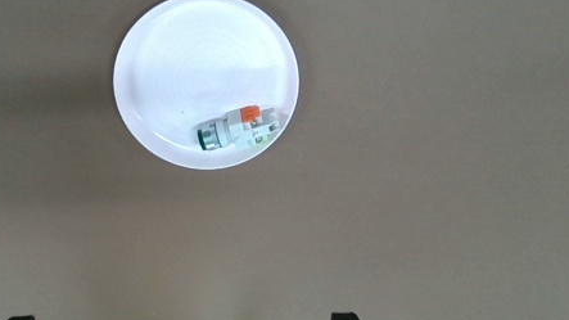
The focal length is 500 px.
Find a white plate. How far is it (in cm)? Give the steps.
Pixel: (204, 55)
Edges: (143, 144), (269, 18)
Size in pixels = √((269 - 143)² + (144 - 18)²) = 178 px
Physical size ≈ 18.4 cm
Depth = focal length × physical size / size in pixels = 500 × 18.4 / 178 = 51.7 cm
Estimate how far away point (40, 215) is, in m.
0.582
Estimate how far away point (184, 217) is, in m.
0.585
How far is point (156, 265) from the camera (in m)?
0.614
